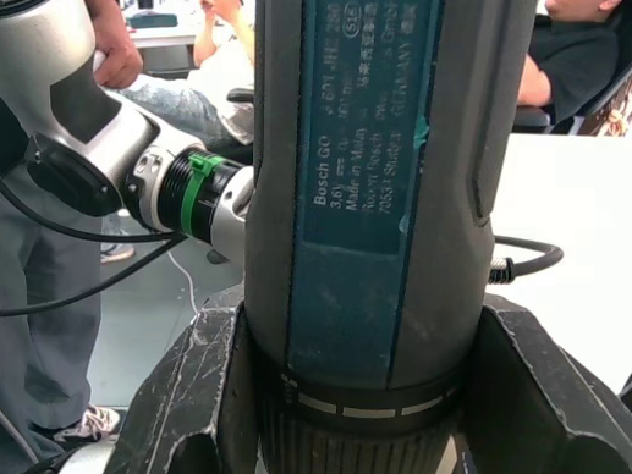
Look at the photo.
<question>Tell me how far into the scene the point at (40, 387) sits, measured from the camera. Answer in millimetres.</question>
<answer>886 millimetres.</answer>
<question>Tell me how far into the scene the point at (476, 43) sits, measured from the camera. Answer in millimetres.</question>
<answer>57 millimetres.</answer>
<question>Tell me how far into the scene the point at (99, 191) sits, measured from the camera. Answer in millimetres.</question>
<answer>288 millimetres.</answer>
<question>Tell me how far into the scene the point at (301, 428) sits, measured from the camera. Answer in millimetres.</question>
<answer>75 millimetres.</answer>
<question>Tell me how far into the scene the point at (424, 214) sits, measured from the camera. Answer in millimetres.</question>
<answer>61 millimetres.</answer>
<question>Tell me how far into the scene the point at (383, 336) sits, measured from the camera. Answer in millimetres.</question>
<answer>66 millimetres.</answer>
